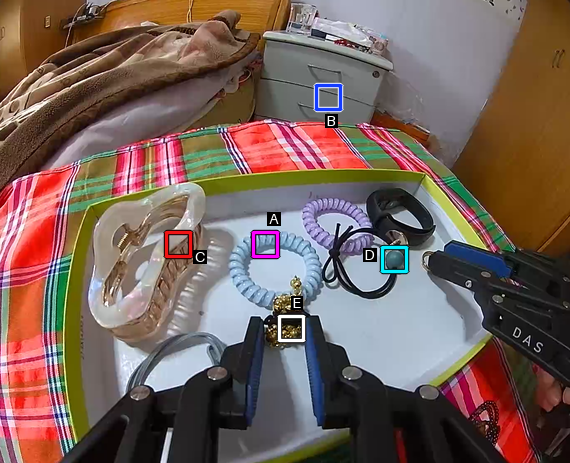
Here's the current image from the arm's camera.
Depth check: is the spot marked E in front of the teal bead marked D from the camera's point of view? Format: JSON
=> {"answer": true}
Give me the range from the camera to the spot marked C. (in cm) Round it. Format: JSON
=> {"answer_cm": 12}
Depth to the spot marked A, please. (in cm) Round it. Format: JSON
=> {"answer_cm": 16}
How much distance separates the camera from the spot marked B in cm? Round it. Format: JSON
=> {"answer_cm": 73}
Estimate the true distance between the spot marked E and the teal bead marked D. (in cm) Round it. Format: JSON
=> {"answer_cm": 9}
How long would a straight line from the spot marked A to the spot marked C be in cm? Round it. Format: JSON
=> {"answer_cm": 6}
